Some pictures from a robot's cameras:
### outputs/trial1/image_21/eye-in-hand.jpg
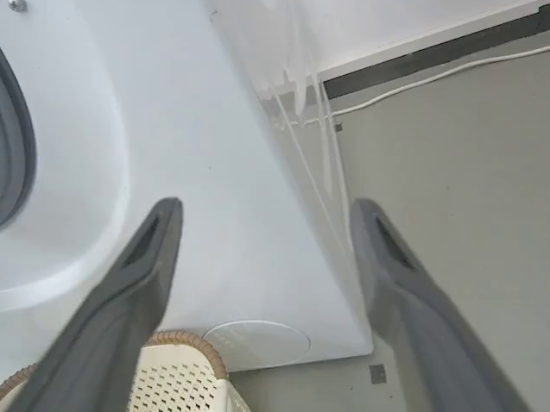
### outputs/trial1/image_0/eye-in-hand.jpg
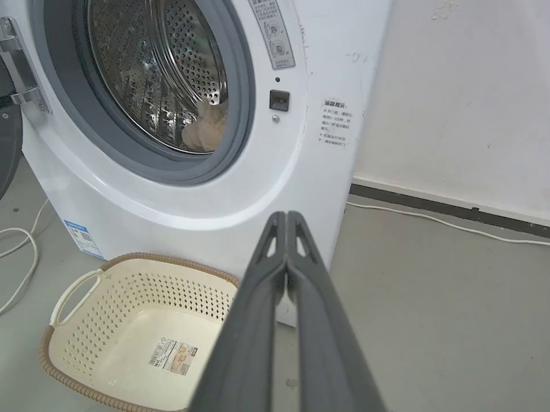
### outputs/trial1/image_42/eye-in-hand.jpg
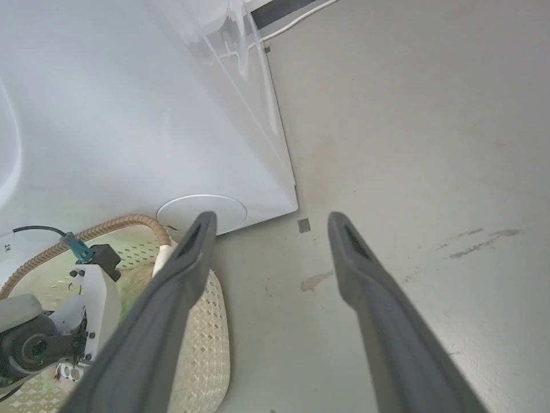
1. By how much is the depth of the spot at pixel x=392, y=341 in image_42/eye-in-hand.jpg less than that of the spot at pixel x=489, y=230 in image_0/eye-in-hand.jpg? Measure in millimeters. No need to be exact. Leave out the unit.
772
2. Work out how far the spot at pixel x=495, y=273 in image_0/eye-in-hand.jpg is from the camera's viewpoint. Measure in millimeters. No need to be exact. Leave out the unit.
725
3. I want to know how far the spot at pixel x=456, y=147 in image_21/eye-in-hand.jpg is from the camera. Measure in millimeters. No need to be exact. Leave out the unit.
654
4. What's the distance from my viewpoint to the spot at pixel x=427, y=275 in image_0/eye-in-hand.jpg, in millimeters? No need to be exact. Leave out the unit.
723
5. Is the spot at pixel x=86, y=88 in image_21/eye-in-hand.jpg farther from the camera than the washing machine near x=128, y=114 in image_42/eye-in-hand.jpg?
yep
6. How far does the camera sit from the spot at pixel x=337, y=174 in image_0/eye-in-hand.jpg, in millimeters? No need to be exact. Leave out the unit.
325
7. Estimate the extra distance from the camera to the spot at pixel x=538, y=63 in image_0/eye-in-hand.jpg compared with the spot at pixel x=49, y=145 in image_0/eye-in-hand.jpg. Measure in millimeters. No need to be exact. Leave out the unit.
105
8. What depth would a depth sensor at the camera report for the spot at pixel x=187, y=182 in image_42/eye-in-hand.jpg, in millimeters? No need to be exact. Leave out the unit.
288
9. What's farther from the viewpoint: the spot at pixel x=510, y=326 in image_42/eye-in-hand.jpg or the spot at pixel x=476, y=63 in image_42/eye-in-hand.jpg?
spot at pixel x=476, y=63 in image_42/eye-in-hand.jpg
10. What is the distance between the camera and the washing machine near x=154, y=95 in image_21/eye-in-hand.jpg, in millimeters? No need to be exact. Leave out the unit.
227
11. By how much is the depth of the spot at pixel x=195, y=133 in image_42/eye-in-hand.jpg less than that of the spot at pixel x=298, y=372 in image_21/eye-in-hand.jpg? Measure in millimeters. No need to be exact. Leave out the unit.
275
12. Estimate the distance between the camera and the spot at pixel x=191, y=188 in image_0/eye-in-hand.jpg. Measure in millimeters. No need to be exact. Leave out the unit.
456
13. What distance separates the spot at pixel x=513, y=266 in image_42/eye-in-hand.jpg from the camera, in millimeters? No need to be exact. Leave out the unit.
300
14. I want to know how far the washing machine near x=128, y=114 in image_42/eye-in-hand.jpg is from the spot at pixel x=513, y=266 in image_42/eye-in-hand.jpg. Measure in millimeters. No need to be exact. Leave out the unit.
398
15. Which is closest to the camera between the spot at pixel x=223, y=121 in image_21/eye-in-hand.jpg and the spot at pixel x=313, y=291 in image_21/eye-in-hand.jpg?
spot at pixel x=223, y=121 in image_21/eye-in-hand.jpg
